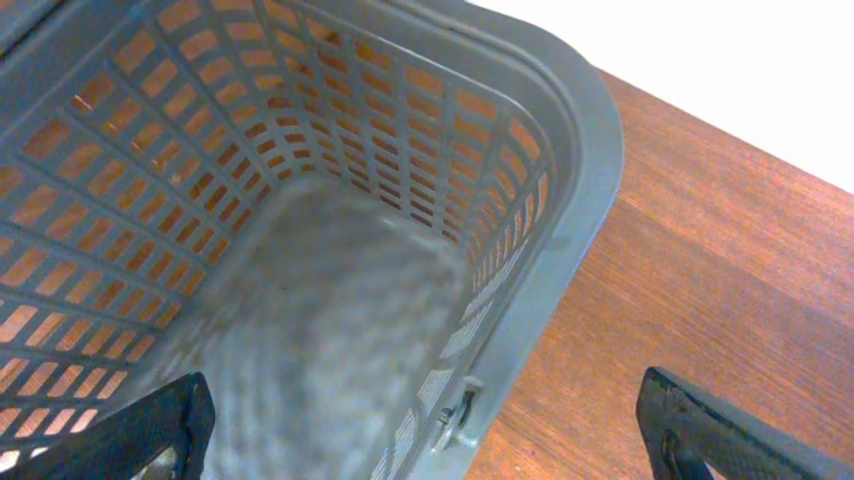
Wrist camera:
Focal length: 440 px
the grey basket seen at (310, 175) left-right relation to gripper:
Left
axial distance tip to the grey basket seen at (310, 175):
37.7 cm
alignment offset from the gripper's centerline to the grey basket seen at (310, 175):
Left: 12.8 cm, down: 6.9 cm
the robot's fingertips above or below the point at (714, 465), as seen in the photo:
Above
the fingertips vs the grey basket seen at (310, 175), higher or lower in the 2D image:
Lower
